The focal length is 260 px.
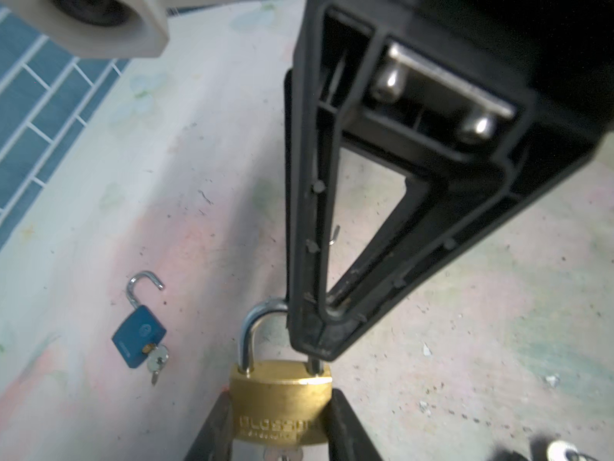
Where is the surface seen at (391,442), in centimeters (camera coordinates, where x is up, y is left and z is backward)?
(-12.0, -5.0, -15.3)

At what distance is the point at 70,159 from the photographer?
37.2 cm

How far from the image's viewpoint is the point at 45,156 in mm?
380

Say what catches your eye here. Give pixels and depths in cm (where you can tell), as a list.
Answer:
- key (282, 454)
- shackle (246, 339): 8.6 cm
- brass padlock (282, 383): 8.3 cm
- blue padlock (138, 337): 20.0 cm

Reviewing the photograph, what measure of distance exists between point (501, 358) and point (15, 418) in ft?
1.32

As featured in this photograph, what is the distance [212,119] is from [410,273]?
0.34 meters

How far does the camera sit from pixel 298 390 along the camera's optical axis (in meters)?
0.08

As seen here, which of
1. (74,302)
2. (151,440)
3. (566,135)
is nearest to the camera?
(566,135)

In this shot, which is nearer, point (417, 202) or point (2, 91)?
point (417, 202)

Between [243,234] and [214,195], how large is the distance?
0.06 metres

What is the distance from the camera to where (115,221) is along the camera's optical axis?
28.9 cm

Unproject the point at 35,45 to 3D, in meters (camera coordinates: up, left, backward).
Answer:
(0.257, 0.405, -0.363)

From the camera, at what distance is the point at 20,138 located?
351 mm

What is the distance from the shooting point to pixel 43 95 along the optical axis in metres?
0.38

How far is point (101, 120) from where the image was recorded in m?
0.40

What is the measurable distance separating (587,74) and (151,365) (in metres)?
0.26

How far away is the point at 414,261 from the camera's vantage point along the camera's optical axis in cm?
7.4

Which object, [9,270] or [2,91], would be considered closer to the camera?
[9,270]
